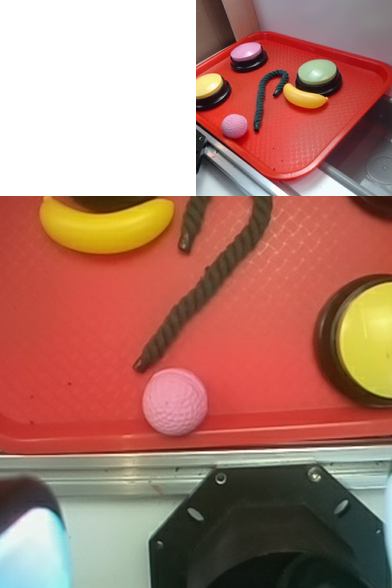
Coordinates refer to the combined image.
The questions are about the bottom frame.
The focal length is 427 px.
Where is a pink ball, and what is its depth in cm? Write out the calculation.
Location: (176, 400)
Edges: (174, 367), (174, 436)
Span in the image = 436 − 367 = 69 px
True span ≈ 4.2 cm
Distance = focal length × true span ÷ span in the image = 427 × 4.2 ÷ 69 = 26.0 cm
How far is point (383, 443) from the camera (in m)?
0.29
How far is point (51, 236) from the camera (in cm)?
27.9
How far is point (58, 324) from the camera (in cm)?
28.7
